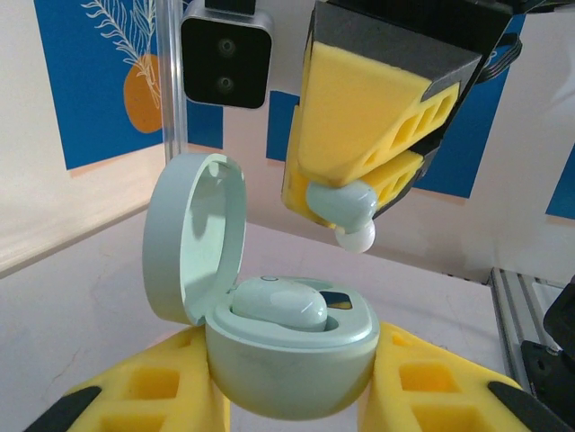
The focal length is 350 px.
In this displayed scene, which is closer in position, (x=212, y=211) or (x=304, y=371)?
(x=304, y=371)

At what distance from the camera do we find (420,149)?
0.14 metres

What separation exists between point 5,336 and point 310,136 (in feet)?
1.69

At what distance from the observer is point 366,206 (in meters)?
0.10

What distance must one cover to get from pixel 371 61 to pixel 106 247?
650 millimetres

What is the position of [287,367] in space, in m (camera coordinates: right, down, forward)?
(0.000, 0.028, 0.064)

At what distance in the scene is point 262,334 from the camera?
66 mm

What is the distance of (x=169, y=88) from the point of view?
784mm

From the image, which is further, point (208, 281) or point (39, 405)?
point (39, 405)

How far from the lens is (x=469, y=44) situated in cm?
12.4

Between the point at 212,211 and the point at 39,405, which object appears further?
the point at 39,405

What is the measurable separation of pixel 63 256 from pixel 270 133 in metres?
0.45

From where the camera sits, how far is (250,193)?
0.83 metres

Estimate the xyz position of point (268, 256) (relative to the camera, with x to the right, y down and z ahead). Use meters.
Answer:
(-0.037, 0.078, 0.646)

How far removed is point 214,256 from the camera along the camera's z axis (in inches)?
4.19

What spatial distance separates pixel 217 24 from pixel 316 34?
0.07 meters

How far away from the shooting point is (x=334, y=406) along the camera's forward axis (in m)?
0.07

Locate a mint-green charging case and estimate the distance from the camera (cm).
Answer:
(292, 355), 6.3 cm
